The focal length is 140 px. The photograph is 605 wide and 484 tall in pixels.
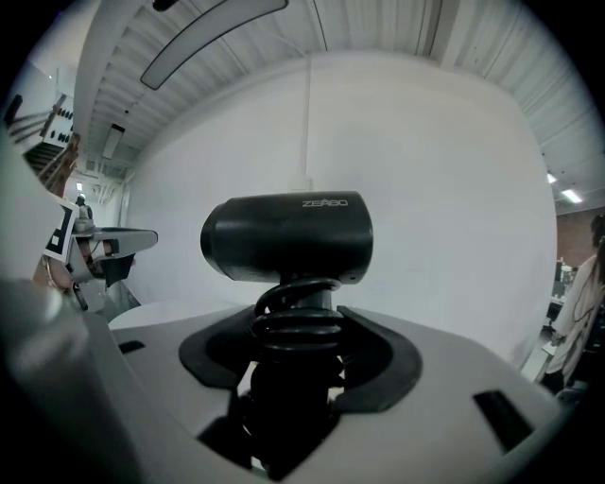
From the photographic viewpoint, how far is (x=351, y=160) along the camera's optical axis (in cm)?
56.7

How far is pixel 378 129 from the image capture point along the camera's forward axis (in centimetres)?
53.9

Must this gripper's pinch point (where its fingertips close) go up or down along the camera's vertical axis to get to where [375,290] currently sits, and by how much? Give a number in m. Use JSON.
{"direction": "down", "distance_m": 0.154}

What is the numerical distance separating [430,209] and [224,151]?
115.2cm

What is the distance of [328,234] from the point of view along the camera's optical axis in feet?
0.30

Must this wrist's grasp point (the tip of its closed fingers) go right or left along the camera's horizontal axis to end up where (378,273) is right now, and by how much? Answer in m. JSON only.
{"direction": "right", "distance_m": 0.310}

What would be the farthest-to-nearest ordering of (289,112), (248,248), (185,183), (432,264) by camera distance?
(185,183) → (289,112) → (432,264) → (248,248)

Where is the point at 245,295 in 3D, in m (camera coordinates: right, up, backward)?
(-0.288, -0.283, -0.665)

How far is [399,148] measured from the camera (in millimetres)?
514

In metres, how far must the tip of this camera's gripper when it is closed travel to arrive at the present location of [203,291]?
0.92

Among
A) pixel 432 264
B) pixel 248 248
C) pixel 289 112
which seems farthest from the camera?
pixel 289 112

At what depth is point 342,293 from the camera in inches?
21.75

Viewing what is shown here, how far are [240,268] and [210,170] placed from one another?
0.99 metres

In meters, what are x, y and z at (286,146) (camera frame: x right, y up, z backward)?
(-0.079, 0.473, -0.647)

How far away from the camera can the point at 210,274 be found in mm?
735

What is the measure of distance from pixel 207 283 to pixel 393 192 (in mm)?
1071

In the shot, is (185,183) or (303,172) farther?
(185,183)

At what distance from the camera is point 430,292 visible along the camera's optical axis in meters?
0.46

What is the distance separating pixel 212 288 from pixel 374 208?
0.94 m

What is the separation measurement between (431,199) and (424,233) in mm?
154

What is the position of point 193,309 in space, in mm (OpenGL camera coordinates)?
(-749, -483, -782)

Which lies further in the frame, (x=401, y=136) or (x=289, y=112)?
(x=289, y=112)

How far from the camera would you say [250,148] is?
703 mm

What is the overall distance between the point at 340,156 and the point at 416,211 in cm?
40.3

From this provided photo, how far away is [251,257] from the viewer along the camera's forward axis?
9.8 centimetres

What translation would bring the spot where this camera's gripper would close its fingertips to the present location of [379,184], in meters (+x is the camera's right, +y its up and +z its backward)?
(0.329, 0.281, -0.428)
